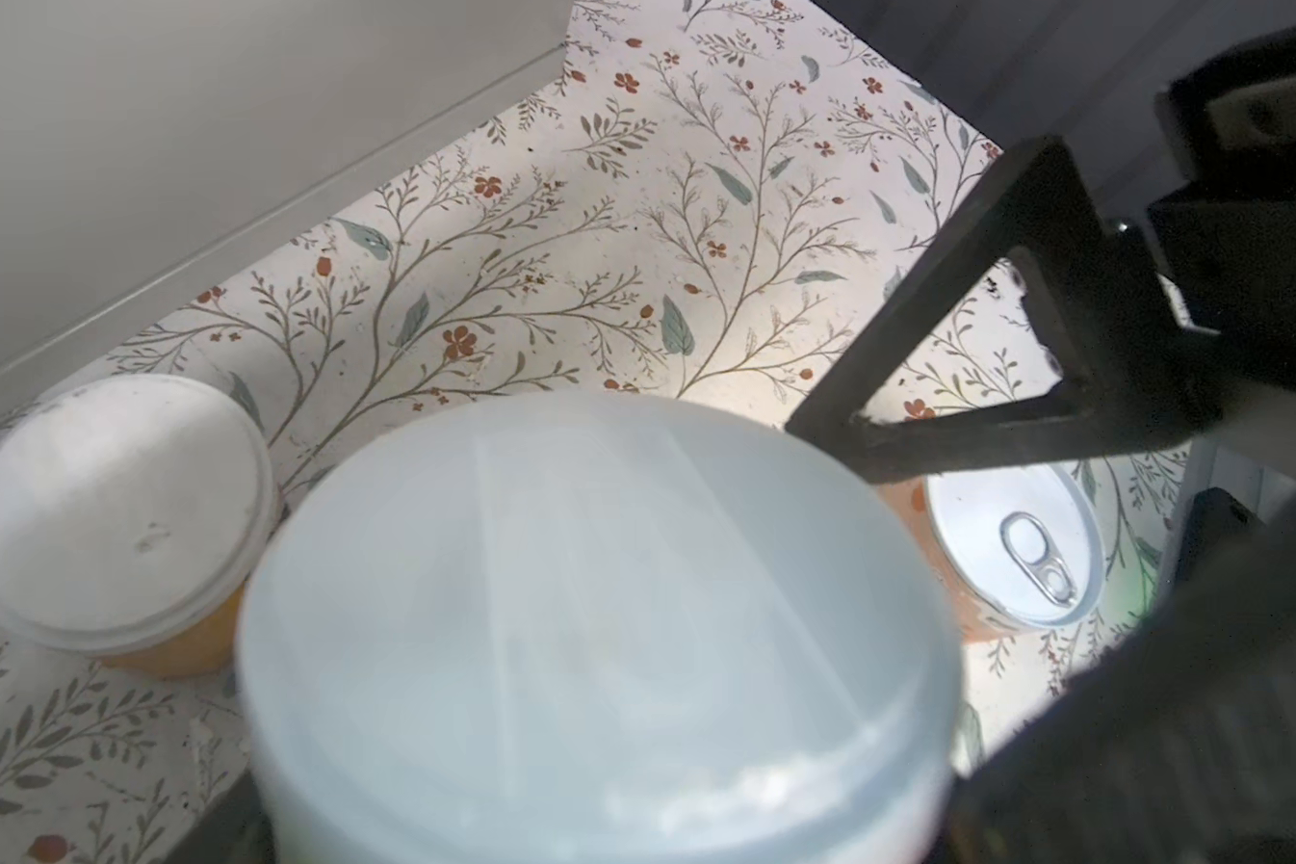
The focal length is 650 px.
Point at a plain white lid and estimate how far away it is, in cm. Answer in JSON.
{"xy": [117, 519], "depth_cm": 15.8}
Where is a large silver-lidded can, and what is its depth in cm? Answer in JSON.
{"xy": [1003, 528], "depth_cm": 24.1}
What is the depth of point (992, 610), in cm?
22.8
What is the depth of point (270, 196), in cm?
26.5
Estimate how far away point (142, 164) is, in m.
0.210
